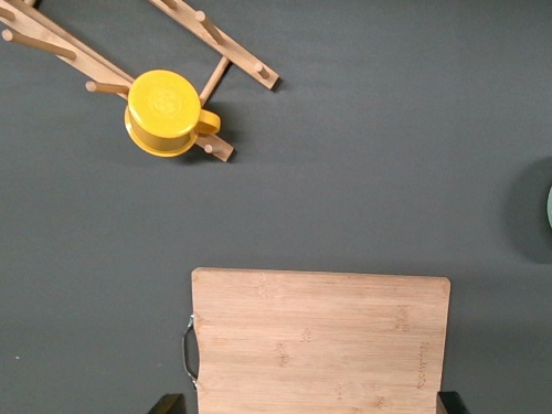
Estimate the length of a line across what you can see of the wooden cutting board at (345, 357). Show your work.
Actual span ≈ 32.3 cm
Endpoints: (199, 351), (442, 361)
Span in pixels = √((442 - 199)² + (361 - 351)²) = 243 px
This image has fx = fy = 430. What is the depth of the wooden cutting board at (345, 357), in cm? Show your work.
Depth = focal length · actual span / span in pixels = 430 · 32.3 / 243 = 57.2 cm
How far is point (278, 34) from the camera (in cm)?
49.4
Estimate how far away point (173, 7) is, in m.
0.442
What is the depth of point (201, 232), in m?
0.547
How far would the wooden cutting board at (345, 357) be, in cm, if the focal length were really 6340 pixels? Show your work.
Depth = focal length · actual span / span in pixels = 6340 · 32.3 / 243 = 842.7 cm
